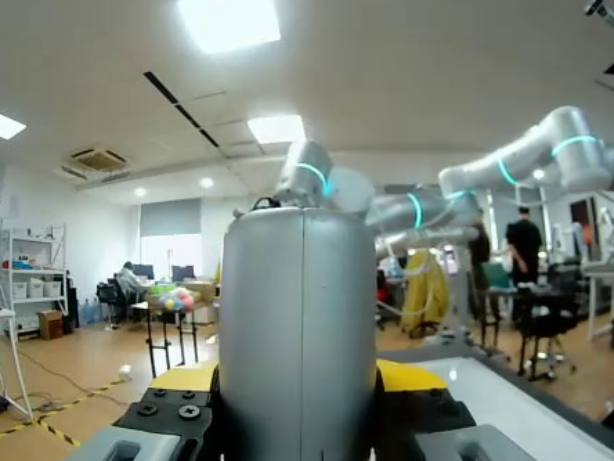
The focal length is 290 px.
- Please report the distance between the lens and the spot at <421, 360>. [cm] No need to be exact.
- 62 cm
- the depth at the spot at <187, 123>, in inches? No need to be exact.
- 116 in
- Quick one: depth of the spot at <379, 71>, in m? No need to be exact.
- 2.29 m
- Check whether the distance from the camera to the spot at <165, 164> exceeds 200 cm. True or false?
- true
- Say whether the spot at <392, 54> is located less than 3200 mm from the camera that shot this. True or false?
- true
